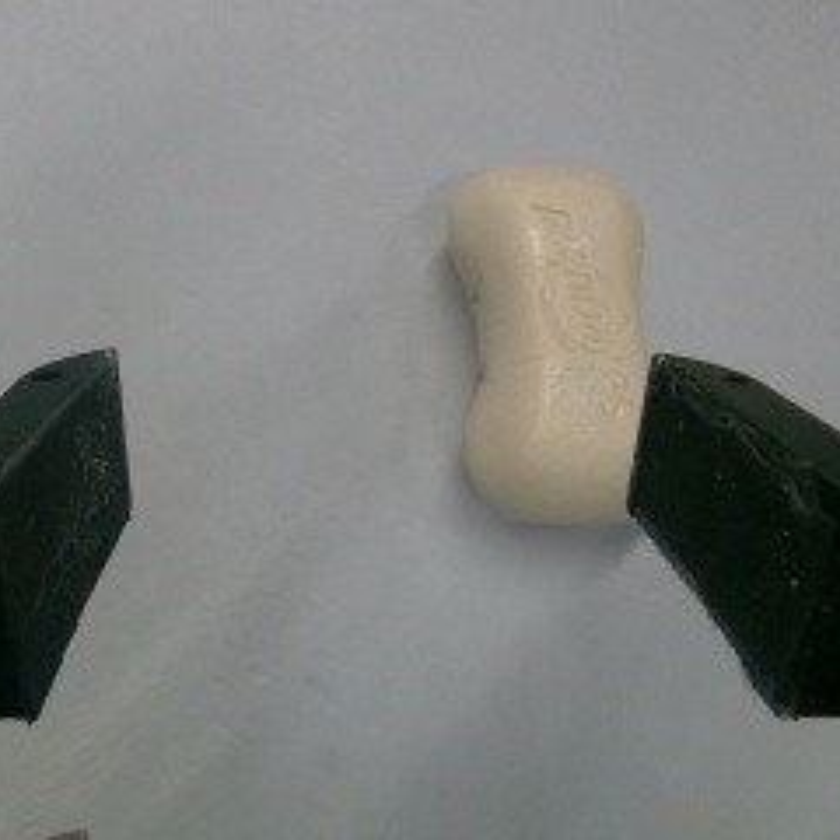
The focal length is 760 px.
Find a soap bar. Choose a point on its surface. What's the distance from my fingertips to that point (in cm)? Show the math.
Where the fingertips would meet: pixel (366, 387), depth ≈ 10.8 cm
Soap bar: pixel (547, 222), depth ≈ 18.3 cm
Forward = object depth - fingertip depth = 18.3 - 10.8 = 7.5 cm
Right of the fingertips ≈ 4.7 cm
Down from the fingertips ≈ -4.3 cm
Distance = √(forward² + right² + down²) = √(7.5² + 4.7² + (-4.3)²) = 9.8 cm
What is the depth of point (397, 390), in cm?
19.9
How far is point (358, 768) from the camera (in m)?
0.169
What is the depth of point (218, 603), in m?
0.178
